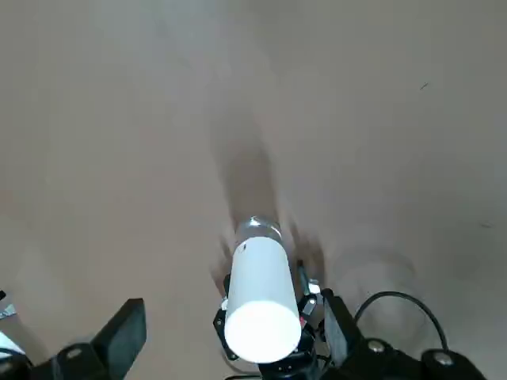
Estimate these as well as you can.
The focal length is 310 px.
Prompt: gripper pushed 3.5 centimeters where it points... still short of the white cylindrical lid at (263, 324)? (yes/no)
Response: Yes

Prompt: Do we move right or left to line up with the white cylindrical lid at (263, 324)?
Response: Pretty sure it's right.

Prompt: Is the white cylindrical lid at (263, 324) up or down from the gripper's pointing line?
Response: Move the gripper down.

